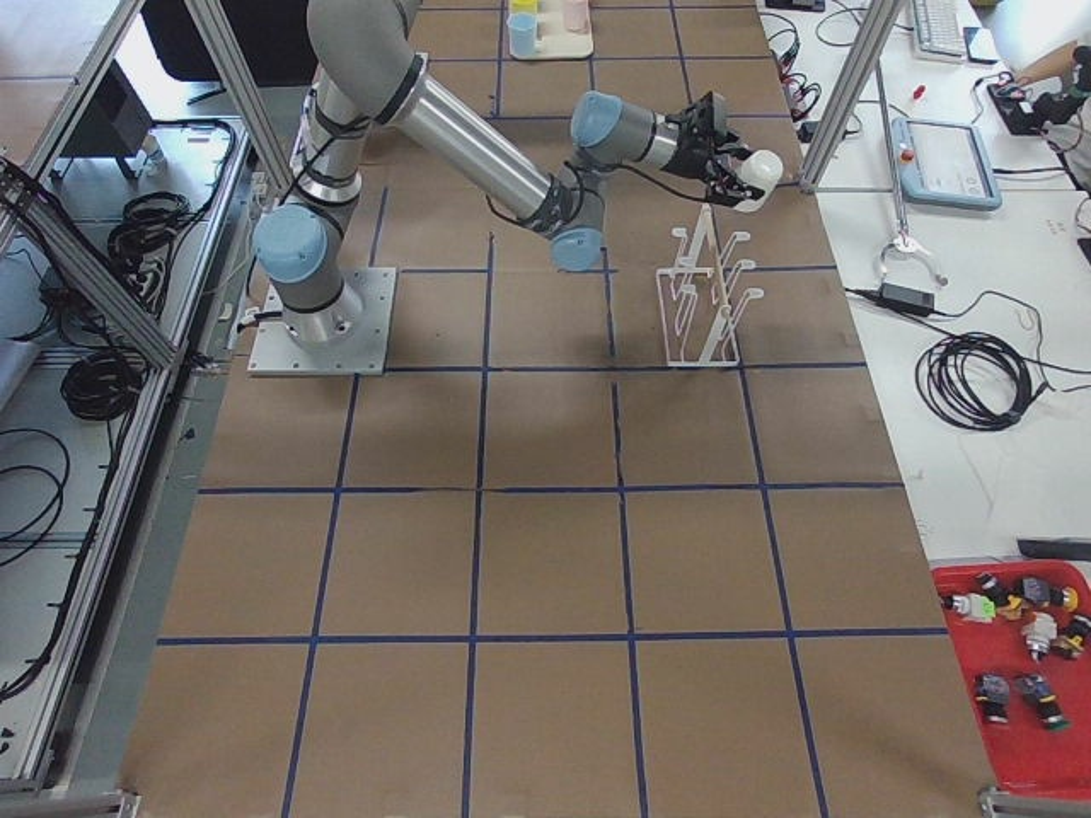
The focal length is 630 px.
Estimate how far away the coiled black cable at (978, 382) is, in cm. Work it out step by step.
Edges: (917, 382), (1040, 382)
True size ≈ 22.6 cm
Size in the image = 1040 − 917 = 123 px
Depth = focal length × true size / size in the image = 630 × 22.6 / 123 = 115.8 cm
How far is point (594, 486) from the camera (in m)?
1.061
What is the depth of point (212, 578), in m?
0.990
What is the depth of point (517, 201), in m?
0.880
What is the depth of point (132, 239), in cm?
218.1
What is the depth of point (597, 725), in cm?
88.7
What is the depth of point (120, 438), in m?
1.845
